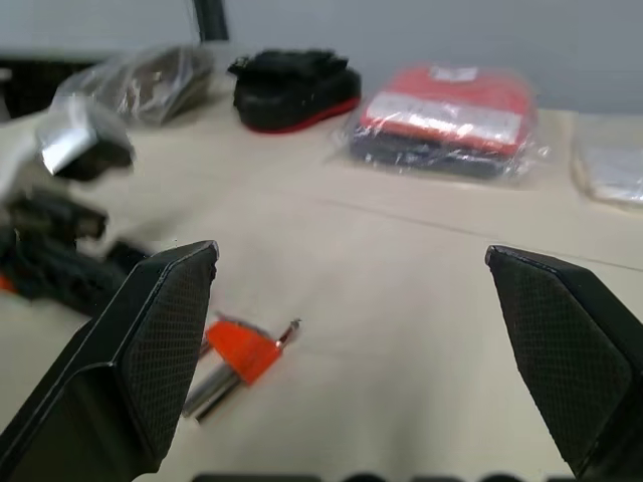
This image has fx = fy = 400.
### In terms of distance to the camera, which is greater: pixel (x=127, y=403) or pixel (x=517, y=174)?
Pixel (x=517, y=174).

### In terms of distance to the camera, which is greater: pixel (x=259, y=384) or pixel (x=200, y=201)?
Pixel (x=200, y=201).

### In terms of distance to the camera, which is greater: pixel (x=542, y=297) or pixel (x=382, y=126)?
Pixel (x=382, y=126).

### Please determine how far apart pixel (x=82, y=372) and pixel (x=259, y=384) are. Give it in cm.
17.9 cm.

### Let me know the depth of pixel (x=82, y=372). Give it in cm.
5.6 cm.

